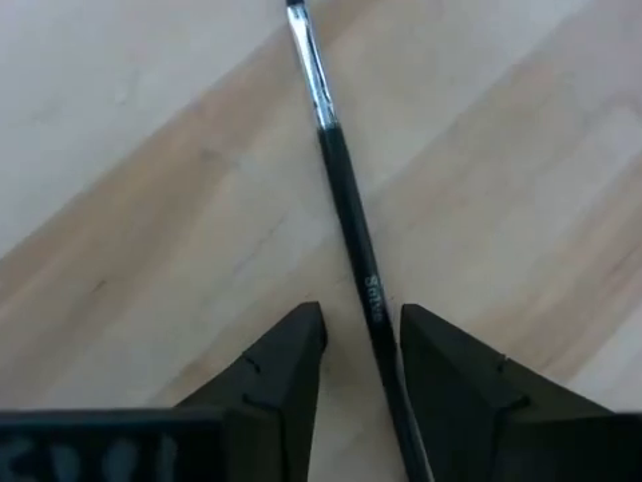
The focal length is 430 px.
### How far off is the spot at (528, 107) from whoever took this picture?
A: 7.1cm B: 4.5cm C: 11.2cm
C

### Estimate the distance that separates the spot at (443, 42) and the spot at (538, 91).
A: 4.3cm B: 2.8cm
B

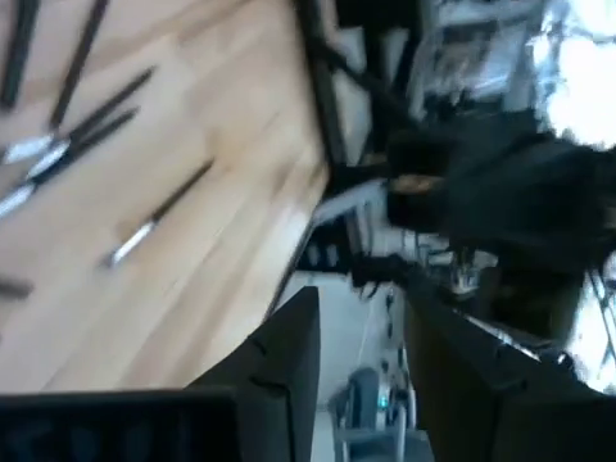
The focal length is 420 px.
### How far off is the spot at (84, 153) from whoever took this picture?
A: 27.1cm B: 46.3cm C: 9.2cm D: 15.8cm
A

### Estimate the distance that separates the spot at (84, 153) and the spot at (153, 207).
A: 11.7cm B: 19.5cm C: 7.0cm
C

